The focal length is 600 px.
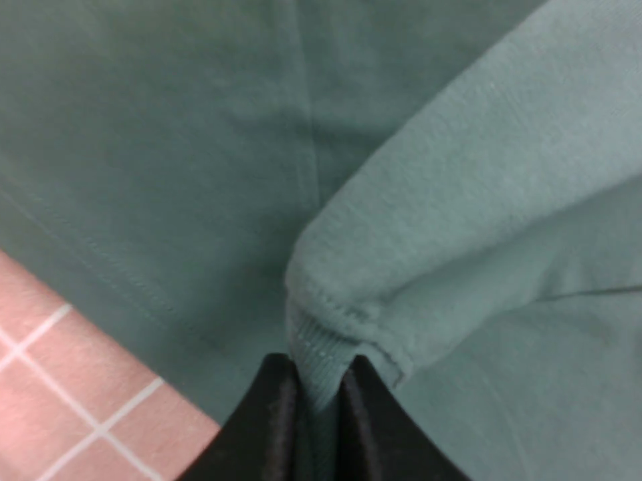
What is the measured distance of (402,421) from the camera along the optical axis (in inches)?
3.48

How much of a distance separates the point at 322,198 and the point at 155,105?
56 mm

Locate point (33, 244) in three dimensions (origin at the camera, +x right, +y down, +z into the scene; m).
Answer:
(-0.090, 0.001, 0.187)

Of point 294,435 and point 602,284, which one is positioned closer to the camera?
point 294,435

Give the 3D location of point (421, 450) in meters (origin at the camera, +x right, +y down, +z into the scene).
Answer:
(0.013, 0.028, 0.081)

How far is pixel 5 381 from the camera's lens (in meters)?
0.20

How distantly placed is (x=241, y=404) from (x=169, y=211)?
0.10 meters

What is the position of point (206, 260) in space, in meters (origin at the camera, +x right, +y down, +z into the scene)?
(-0.036, 0.006, 0.186)

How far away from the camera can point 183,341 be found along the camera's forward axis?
0.635 ft

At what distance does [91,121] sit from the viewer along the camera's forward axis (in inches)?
6.98

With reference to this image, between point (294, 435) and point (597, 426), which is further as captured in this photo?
point (597, 426)

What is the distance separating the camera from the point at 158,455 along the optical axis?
8.07 inches

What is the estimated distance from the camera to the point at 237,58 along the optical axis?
0.17m

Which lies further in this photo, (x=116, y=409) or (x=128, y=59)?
(x=116, y=409)

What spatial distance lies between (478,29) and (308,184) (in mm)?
64

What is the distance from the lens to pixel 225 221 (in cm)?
18.3

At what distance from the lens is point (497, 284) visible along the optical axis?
19.1cm

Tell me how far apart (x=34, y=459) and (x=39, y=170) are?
0.331 ft

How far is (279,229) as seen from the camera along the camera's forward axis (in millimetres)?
184

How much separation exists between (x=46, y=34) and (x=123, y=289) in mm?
78

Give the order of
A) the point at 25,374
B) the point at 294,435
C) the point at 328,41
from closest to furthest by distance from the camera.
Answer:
1. the point at 294,435
2. the point at 328,41
3. the point at 25,374

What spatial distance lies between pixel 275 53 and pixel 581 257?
0.377 feet

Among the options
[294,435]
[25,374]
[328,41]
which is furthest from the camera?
[25,374]
